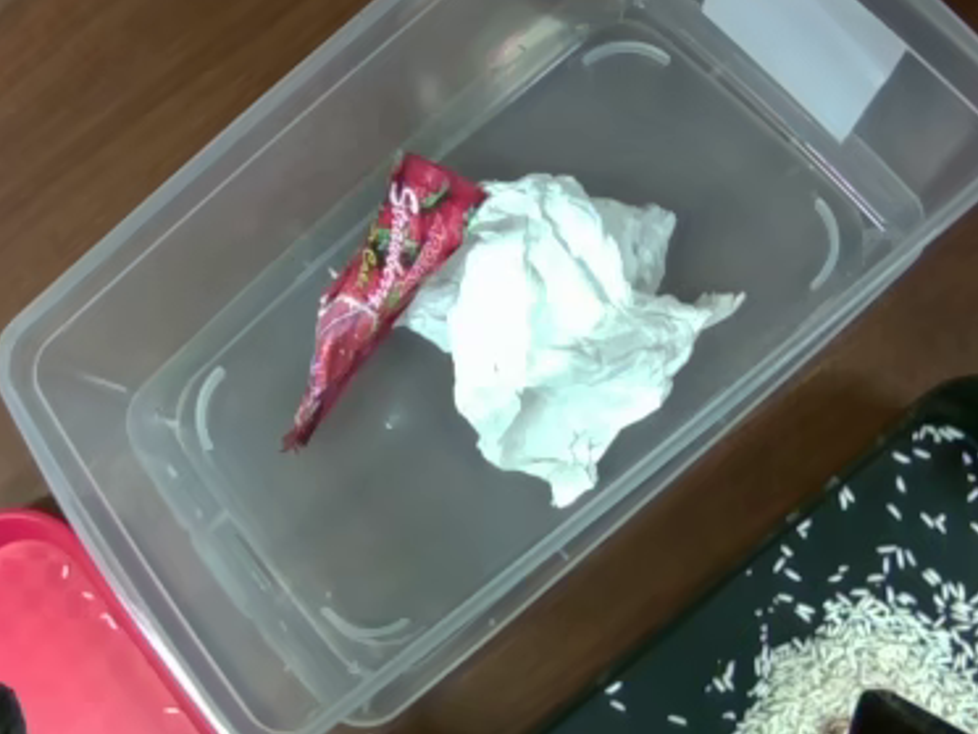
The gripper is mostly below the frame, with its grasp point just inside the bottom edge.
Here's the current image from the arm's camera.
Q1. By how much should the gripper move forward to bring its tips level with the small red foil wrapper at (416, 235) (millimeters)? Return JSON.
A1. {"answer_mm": 282}

